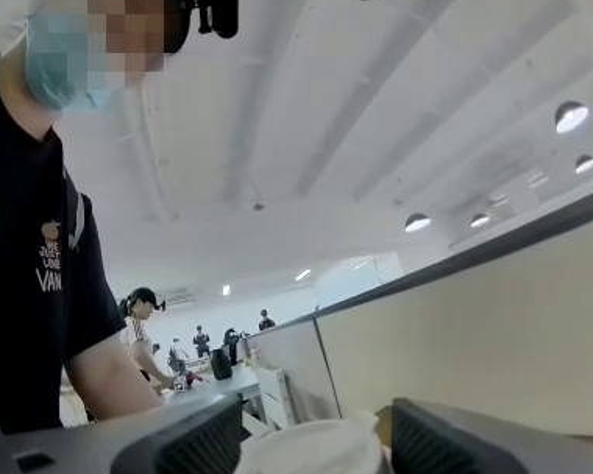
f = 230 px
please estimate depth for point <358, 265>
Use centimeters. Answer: approx. 628.5 centimeters
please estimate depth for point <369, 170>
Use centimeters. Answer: approx. 471.4 centimeters
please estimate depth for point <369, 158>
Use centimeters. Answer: approx. 431.7 centimeters
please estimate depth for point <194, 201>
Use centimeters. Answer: approx. 417.8 centimeters
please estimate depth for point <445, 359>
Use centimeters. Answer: approx. 31.9 centimeters
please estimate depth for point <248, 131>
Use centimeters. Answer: approx. 321.7 centimeters
